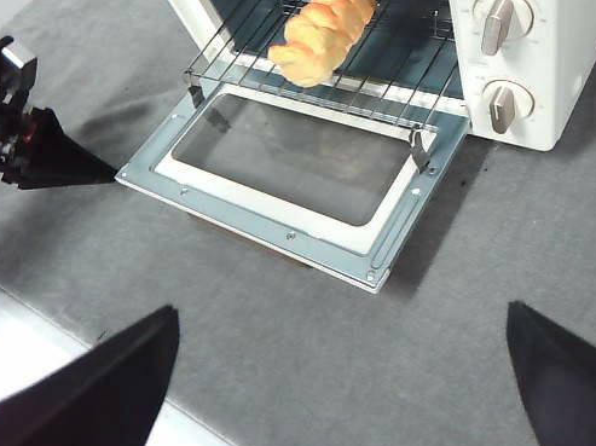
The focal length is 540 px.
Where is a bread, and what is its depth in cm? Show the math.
Location: (322, 25)
Edge pixels: (300, 8), (351, 47)
Apparent size = √((351 - 300)² + (47 - 8)²) = 64 px
Physical size ≈ 5.0 cm
Distance from the camera = focal length × physical size / apparent size = 540 × 5.0 / 64 = 42.2 cm
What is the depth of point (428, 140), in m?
0.446
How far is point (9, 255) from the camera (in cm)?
54.8
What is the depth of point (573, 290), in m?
0.381
